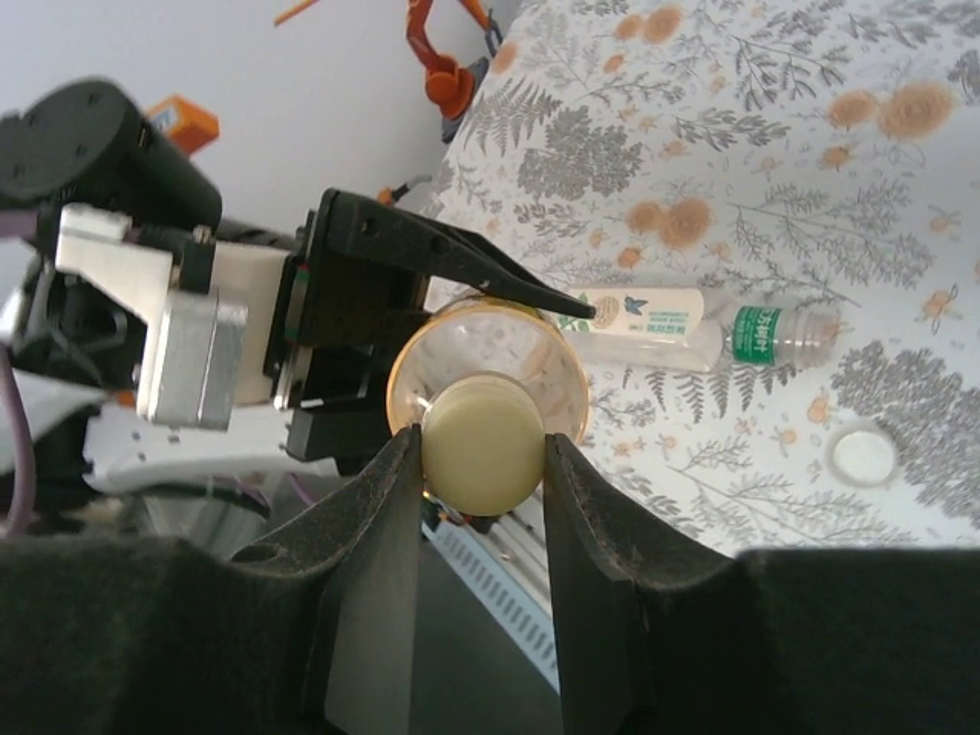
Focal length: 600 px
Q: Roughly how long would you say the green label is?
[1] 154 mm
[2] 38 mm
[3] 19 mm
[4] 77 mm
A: 2
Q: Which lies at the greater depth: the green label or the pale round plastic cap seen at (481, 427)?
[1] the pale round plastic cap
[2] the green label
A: 2
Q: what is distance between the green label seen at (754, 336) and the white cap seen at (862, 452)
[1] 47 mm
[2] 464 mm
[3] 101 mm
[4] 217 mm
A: 3
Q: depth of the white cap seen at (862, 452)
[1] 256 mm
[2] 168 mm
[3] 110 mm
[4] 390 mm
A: 4
